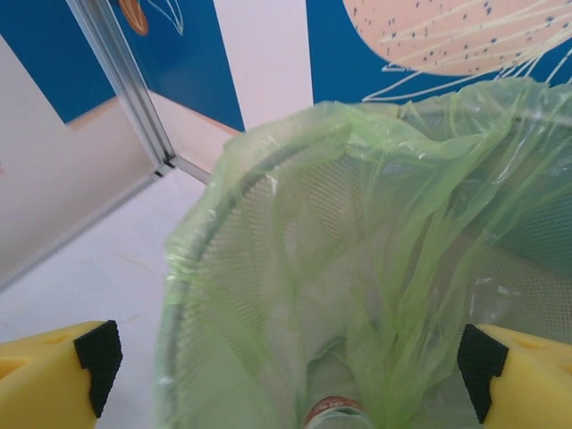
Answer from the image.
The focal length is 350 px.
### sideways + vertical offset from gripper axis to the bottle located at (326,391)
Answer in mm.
right by 40 mm and down by 245 mm

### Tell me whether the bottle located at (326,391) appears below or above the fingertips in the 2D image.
below

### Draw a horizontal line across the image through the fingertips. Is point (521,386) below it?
yes

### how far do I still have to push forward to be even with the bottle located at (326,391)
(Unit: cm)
16.7 cm

